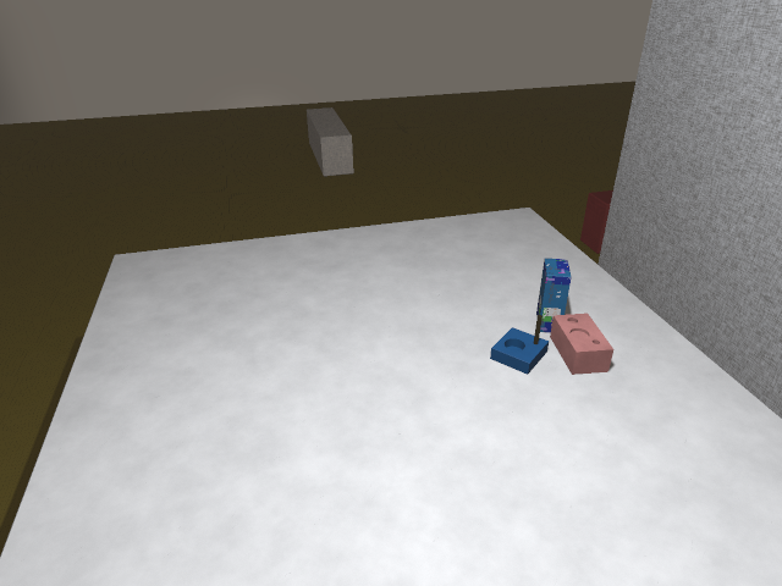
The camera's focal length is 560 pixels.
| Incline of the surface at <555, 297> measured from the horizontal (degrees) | 90 |
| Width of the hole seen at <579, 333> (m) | 0.03 |
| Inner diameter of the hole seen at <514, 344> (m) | 0.03 |
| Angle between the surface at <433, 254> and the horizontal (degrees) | 0 |
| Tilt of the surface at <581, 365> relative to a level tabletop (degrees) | 90 |
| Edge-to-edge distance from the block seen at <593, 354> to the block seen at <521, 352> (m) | 0.02 |
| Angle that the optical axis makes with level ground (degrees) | 31 |
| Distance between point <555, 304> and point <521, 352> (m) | 0.11 |
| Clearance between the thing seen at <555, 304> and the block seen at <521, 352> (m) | 0.04 |
